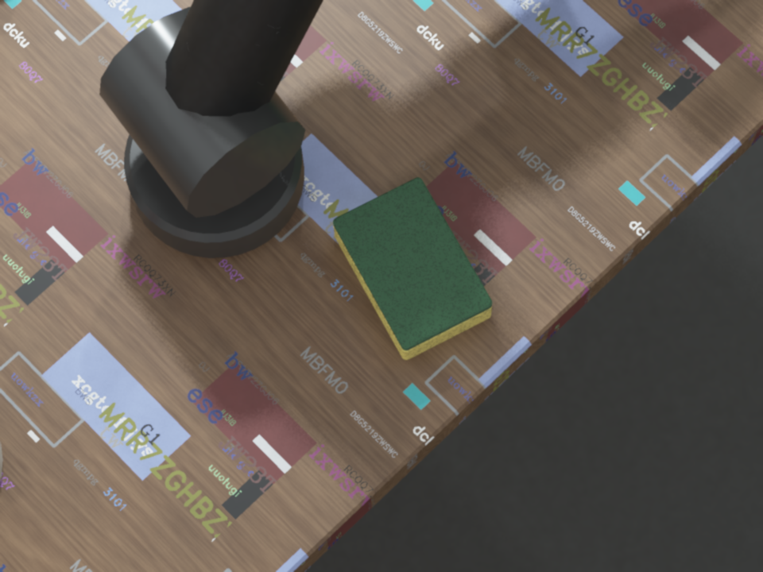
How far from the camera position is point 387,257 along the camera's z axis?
128.7 centimetres

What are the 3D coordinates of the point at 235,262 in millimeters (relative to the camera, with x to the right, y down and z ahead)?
(-87, -14, 1315)

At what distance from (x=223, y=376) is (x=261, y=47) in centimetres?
22.9

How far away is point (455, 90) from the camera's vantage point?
1.348 metres

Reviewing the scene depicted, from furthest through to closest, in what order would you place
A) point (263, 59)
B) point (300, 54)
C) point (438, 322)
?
point (300, 54)
point (438, 322)
point (263, 59)

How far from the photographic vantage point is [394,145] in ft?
4.387

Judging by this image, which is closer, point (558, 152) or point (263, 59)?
point (263, 59)

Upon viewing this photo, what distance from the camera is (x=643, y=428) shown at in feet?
6.460

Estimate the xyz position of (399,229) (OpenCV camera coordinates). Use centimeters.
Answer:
(1.0, -3.3, 129.2)

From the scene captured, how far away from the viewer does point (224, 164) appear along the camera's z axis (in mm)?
1198

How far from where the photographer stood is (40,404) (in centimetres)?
128.8

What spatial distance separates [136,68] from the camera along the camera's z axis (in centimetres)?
121.0

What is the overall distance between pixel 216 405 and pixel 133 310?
0.077m

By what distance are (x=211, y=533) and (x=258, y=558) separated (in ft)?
0.102

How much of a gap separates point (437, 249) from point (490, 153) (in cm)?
8.2

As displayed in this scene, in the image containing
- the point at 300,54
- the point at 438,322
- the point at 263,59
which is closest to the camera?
the point at 263,59

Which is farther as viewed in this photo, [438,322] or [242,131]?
[438,322]

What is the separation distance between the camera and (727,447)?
1962mm

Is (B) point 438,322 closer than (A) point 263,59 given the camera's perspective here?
No

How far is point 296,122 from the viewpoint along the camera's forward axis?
1.215 meters

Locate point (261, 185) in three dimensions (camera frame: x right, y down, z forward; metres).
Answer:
(-0.068, -0.057, 1.260)

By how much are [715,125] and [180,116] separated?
1.117ft

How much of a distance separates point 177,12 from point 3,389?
0.248m
